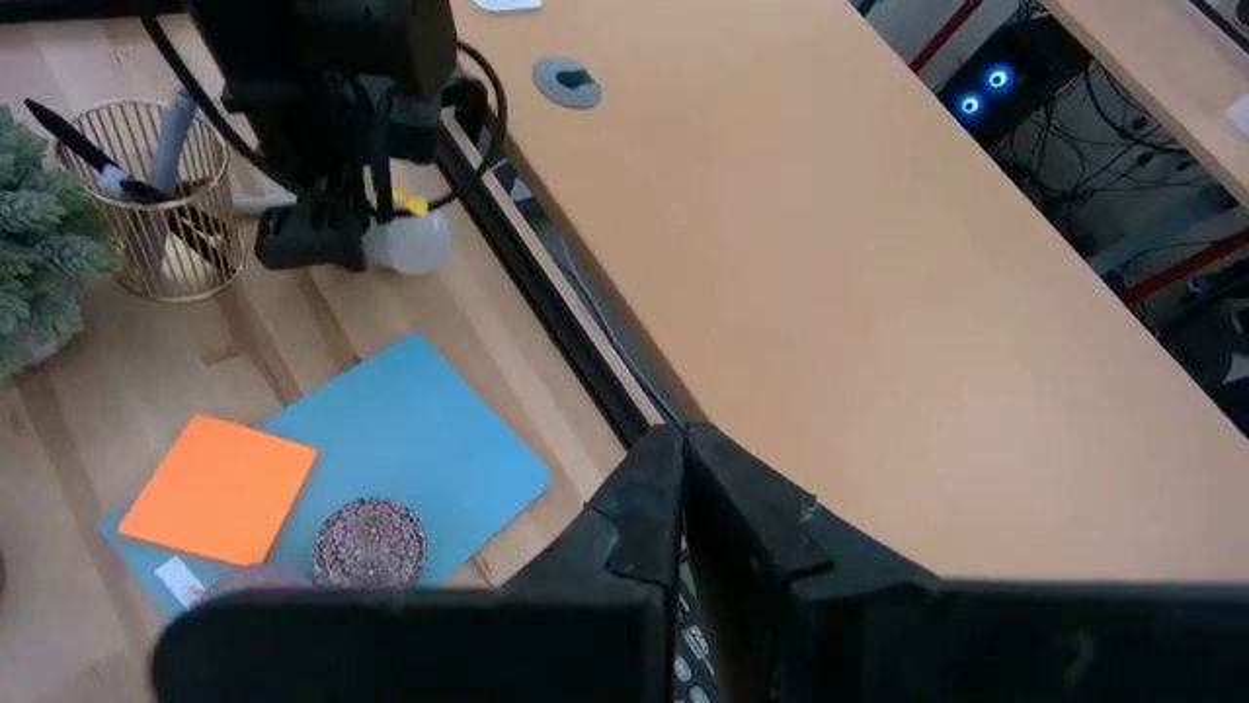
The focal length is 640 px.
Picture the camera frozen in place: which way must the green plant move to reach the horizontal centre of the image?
Right.
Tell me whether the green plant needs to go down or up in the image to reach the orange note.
Down.
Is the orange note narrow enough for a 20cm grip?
Yes.
